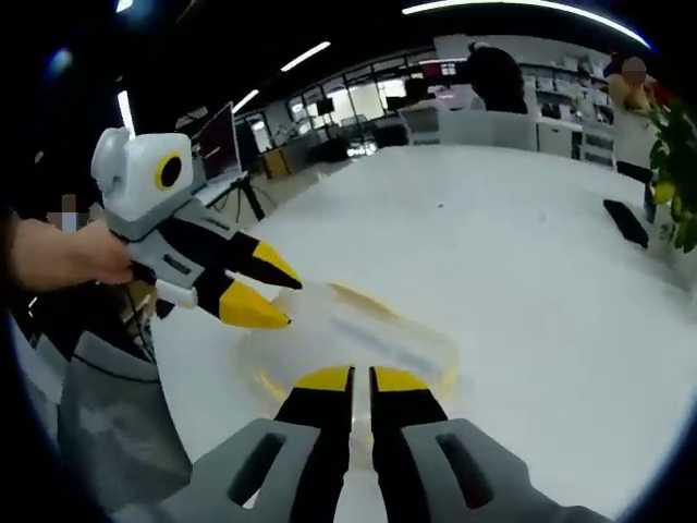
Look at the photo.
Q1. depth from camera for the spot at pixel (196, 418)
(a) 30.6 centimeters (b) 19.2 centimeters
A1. (b)

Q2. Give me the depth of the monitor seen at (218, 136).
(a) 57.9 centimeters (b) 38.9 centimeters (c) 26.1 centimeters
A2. (a)

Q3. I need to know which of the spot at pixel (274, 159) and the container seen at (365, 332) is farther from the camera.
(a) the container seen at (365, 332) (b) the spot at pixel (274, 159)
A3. (b)

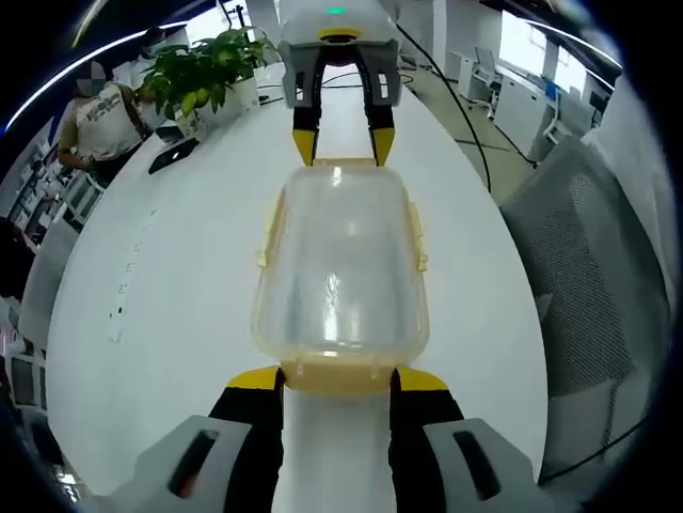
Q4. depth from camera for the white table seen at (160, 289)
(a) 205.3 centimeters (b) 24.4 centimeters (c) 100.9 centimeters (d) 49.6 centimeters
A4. (b)

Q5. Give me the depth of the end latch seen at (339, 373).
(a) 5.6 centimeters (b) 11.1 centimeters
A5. (b)

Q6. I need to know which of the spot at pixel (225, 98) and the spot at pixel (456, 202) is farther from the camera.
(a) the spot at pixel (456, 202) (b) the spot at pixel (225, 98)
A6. (b)

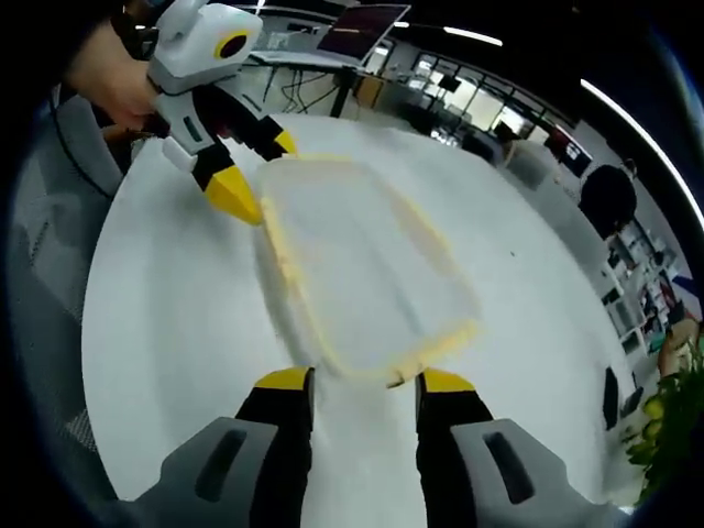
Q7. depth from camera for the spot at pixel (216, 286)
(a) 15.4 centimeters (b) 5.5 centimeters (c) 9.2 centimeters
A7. (a)

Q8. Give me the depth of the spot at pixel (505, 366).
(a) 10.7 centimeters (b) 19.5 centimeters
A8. (b)

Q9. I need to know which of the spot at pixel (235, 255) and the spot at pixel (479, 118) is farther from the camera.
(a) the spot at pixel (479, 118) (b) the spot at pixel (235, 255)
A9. (a)

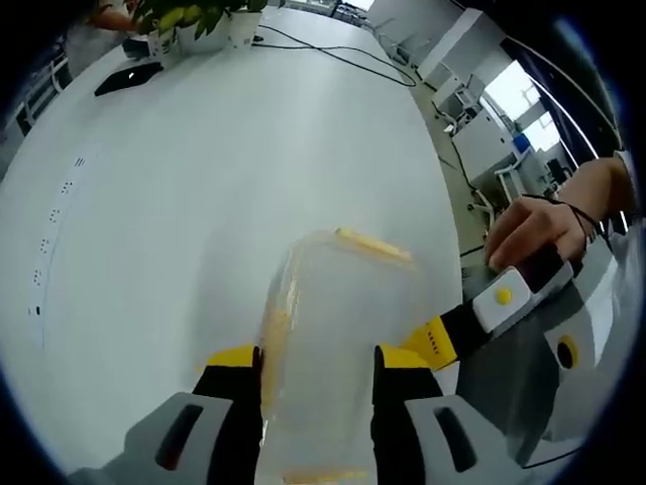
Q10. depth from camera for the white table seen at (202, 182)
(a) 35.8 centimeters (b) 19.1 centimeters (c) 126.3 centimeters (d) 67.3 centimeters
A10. (b)

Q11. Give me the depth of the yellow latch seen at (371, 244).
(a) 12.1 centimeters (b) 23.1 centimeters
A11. (b)

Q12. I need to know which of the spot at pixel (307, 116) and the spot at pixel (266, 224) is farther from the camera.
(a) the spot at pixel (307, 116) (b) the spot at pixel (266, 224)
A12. (a)

